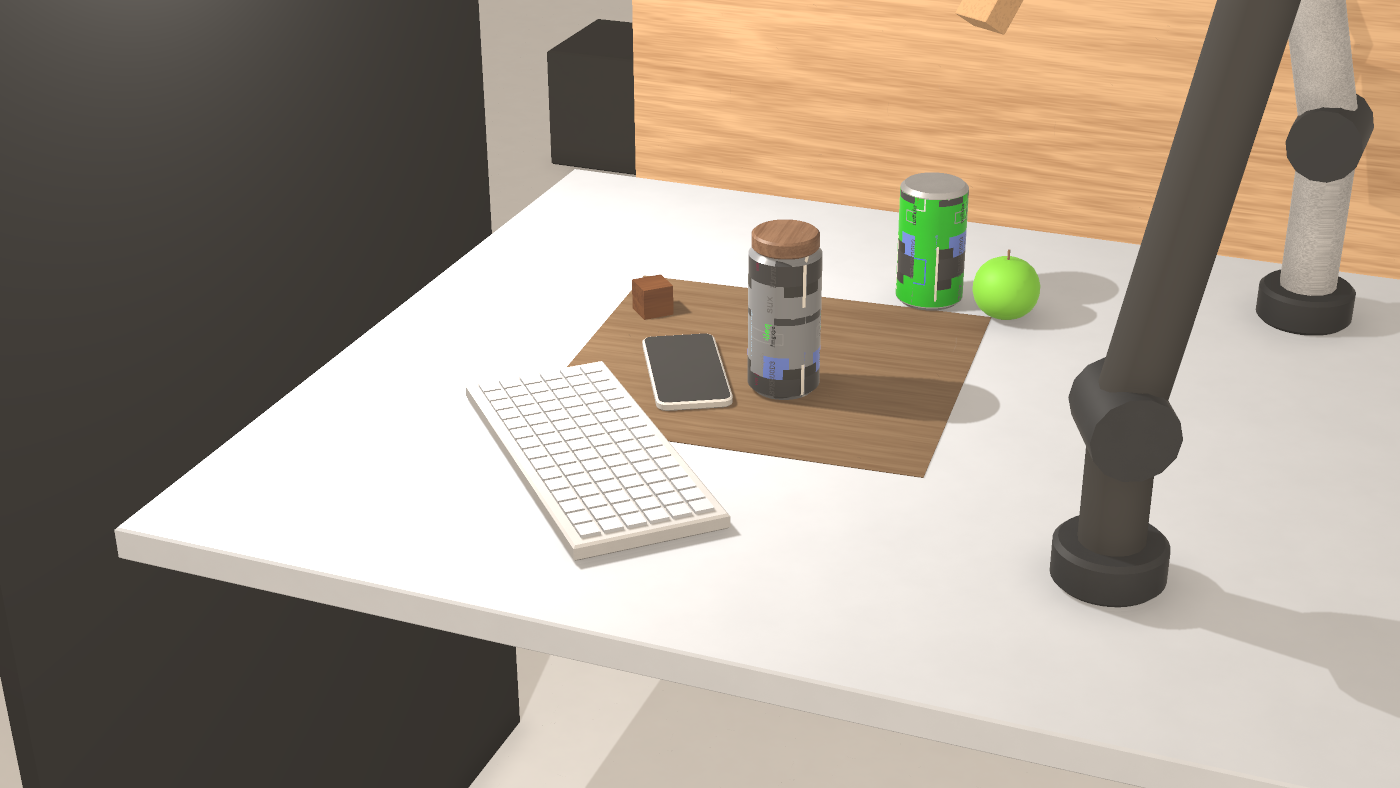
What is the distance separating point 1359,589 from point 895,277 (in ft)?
2.160

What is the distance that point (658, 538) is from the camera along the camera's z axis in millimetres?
1510

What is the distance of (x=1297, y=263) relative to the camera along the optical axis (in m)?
1.840

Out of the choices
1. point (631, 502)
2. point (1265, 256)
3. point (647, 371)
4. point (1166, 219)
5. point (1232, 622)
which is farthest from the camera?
point (1265, 256)

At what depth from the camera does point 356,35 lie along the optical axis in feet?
6.537

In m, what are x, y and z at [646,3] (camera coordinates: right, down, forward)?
(-0.065, -0.477, 2.370)

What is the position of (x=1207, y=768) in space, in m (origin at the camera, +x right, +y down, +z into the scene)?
(0.330, 0.244, 1.264)

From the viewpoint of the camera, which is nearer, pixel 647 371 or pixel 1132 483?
pixel 1132 483

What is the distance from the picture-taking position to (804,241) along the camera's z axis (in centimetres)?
166.7

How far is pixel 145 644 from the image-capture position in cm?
181.4

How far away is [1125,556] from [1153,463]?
8.5 cm

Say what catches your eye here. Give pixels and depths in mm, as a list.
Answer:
- phone (686,372): 1764 mm
- keyboard (595,461): 1598 mm

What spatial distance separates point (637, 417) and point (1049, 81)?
814 mm

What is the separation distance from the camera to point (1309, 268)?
1.835 m

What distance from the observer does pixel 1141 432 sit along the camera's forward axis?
1370 mm

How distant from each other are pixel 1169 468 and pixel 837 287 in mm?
454

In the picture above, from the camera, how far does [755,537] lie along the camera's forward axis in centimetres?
152.3

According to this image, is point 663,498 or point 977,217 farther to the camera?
point 977,217
